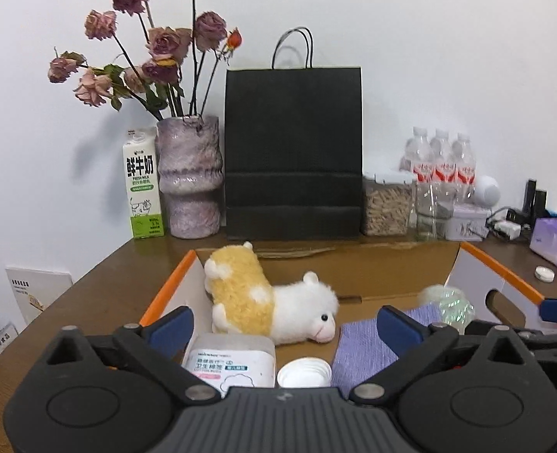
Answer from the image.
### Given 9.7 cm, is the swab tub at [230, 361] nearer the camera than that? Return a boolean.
False

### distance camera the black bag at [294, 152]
51.2 cm.

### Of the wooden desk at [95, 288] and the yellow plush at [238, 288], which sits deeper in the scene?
The wooden desk.

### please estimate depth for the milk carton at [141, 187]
55.2 cm.

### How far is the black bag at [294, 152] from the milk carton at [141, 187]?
32.0 cm.

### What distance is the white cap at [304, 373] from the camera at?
18.3 cm.

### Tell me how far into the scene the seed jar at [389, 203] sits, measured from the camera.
53.0 cm.

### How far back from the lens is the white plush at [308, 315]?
24.9 cm.

